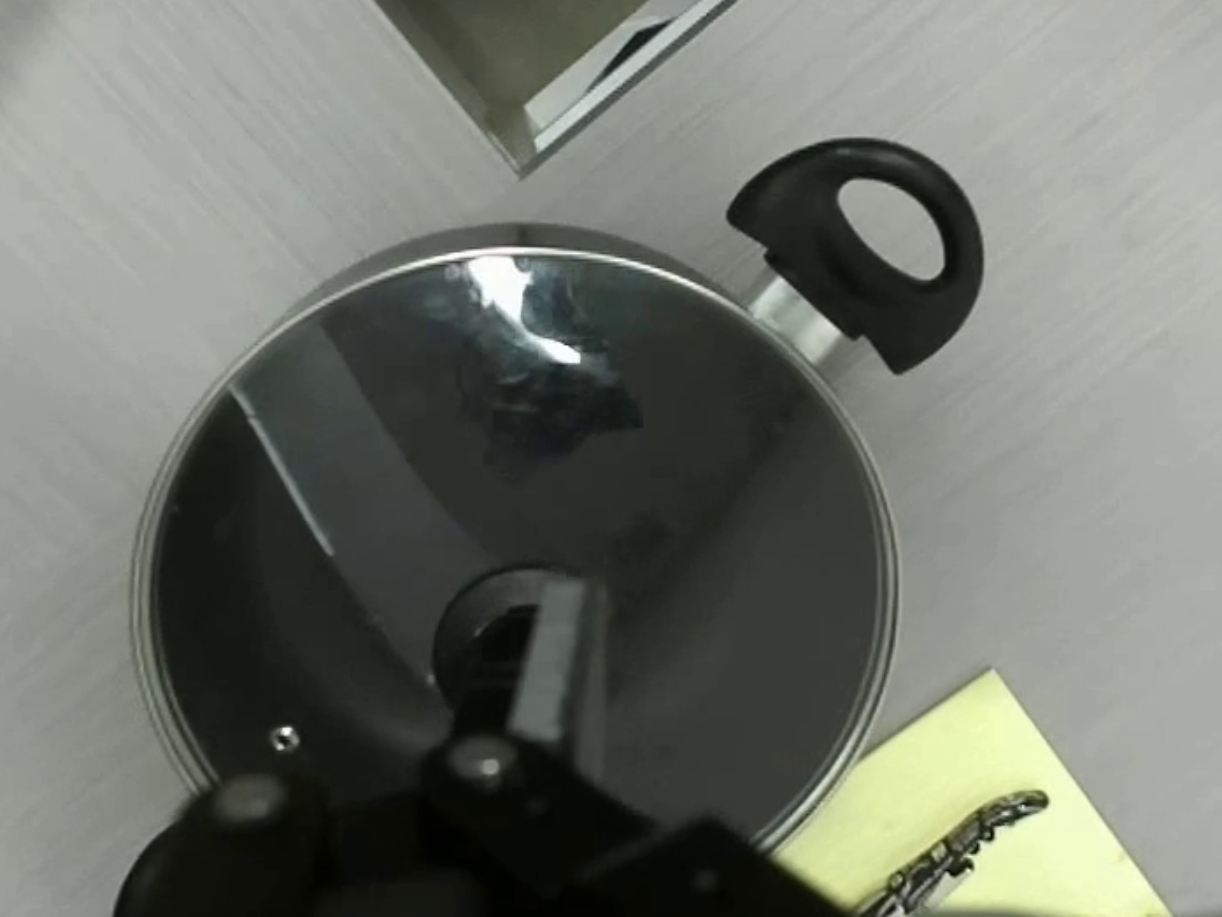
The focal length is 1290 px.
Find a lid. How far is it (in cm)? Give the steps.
Position in the image: (709, 460)
Edges: (161, 484), (896, 559)
Size in the image = √((896 − 161)² + (559 − 484)²) = 739 px
Actual size ≈ 23.3 cm
Distance from the camera = focal length × actual size / size in the image = 1290 × 23.3 / 739 = 40.7 cm
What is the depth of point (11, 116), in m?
0.447
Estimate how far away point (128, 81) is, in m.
0.447
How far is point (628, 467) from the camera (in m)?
0.419
